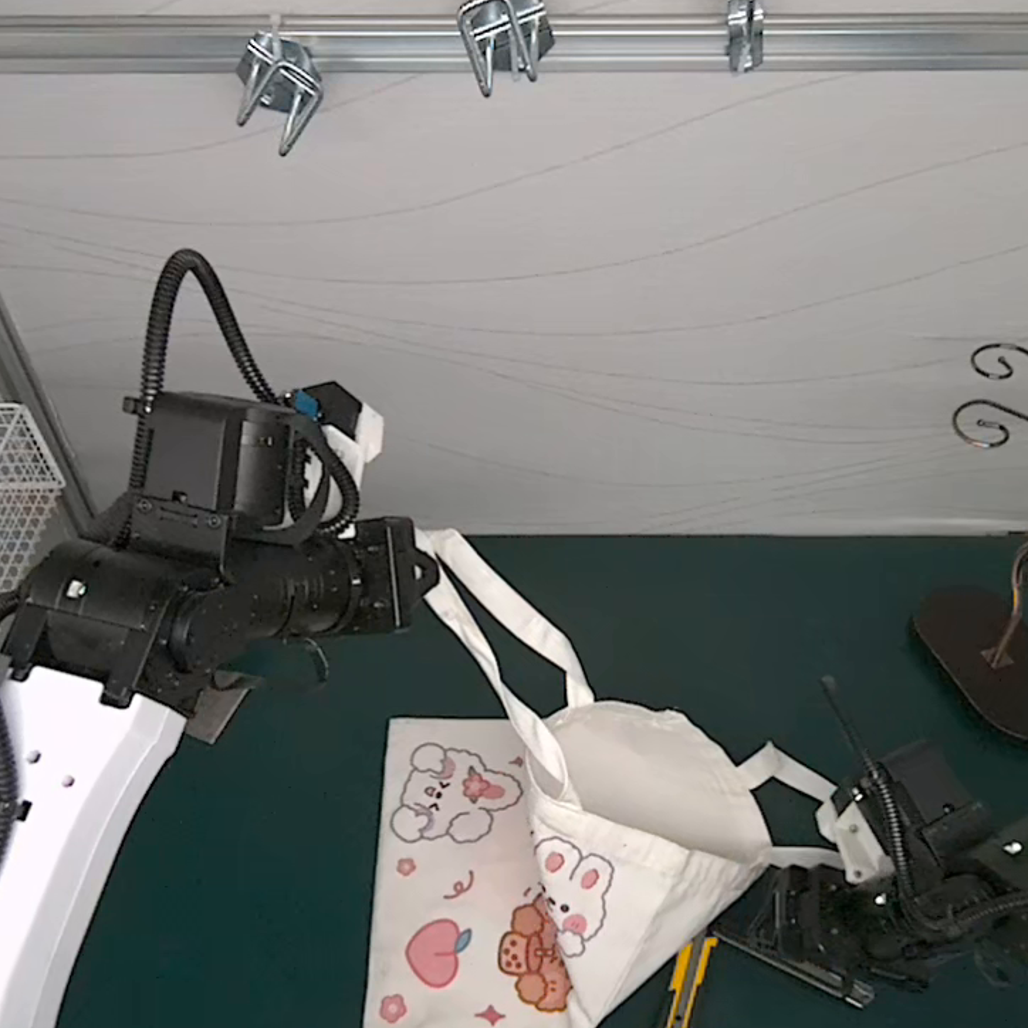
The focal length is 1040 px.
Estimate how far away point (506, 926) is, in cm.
91.4
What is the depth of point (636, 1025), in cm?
85.2
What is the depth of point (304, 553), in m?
0.57
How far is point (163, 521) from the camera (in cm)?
49.6
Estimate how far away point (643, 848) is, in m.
0.81
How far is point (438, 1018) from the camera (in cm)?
86.9
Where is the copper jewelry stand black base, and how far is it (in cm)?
(966, 635), 111.4 cm
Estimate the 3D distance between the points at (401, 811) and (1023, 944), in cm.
58.0
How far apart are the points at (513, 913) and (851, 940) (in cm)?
31.1
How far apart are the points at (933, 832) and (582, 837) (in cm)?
26.1
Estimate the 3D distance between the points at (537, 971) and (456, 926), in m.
0.08
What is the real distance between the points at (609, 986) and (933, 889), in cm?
29.9
